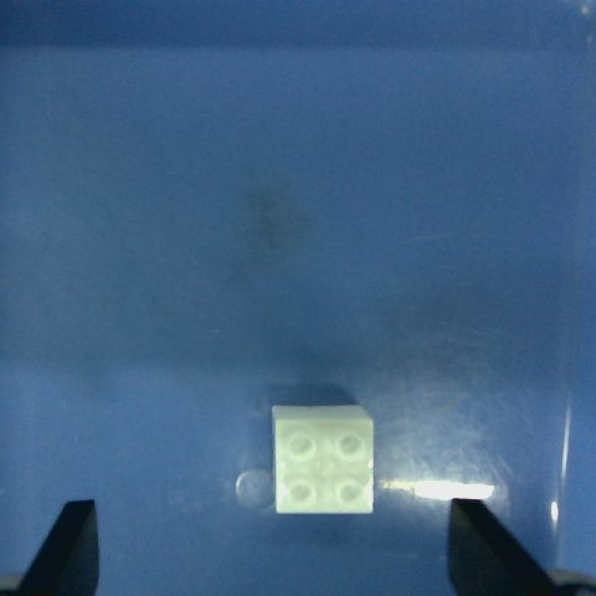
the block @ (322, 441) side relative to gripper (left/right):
right
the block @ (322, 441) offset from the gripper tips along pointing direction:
5.6 cm
